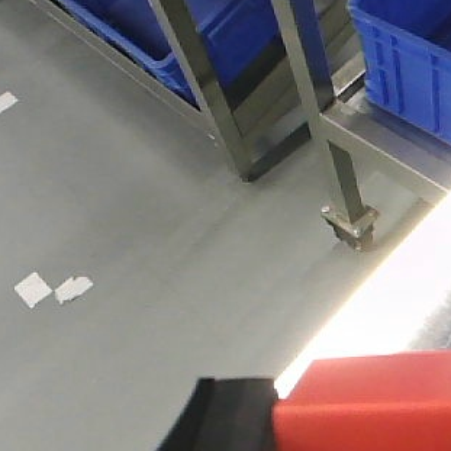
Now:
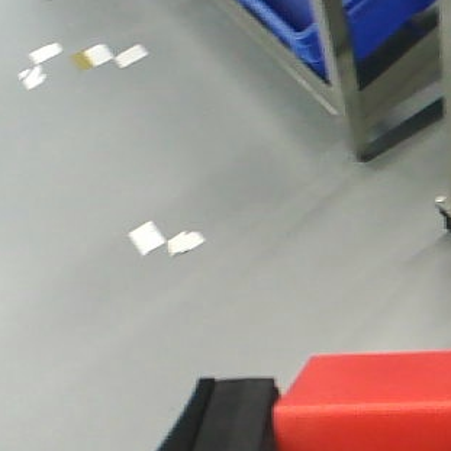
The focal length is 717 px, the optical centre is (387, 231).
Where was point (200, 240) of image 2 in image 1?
[89, 283]
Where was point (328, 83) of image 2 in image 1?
[198, 108]
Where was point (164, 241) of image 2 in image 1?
[51, 290]
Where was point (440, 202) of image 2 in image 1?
[325, 212]
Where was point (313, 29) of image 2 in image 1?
[173, 56]
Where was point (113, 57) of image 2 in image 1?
out of view
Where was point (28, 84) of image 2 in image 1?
out of view
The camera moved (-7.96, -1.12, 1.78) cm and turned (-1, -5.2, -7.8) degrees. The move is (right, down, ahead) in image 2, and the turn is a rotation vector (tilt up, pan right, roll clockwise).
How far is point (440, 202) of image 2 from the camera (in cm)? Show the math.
Same point in image 1: (325, 212)
Lens distortion: small
Corrected for the turn = (325, 212) rotated by (1, 5.2, 7.8) degrees = (394, 196)
Parallax in x = 394 - 440 = -46 px
Pixels from centre = 394 - 387 = 7 px
Depth = (focal length * move right - pixels from centre * move ahead) / parallax = (717 * (-7.96) - 7 * 1.78) / (-46) = (-5707.32 - 12.46) / (-46) = -5719.78 / (-46) = 124.3 cm
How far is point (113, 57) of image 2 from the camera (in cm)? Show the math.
Same point in image 1: out of view, so can't triangulate
Depth by eye ~ 174.7 cm
